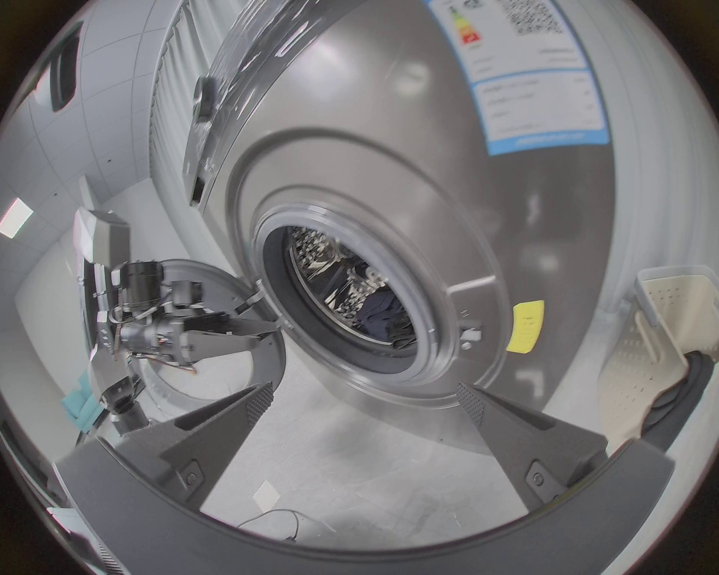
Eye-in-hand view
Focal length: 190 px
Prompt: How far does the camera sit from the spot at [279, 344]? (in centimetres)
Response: 42.5 cm, roughly.

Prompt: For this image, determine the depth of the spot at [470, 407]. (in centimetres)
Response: Depth: 7.9 cm.

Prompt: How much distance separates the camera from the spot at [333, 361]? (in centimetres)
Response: Maybe 41.0 cm.

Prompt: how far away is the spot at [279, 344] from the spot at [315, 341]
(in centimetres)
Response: Just about 9.6 cm.

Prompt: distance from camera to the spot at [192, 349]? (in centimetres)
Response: Around 14.5 cm.

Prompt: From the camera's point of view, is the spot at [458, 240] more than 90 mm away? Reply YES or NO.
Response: YES

